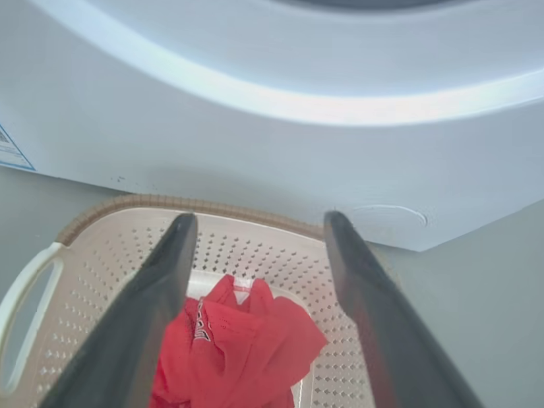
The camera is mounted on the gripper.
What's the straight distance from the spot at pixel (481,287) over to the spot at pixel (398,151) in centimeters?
That's roughly 37 centimeters.

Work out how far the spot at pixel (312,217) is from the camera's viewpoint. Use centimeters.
Somewhere near 40 centimeters.

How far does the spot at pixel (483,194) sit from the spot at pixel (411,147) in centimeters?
It's about 11 centimeters.

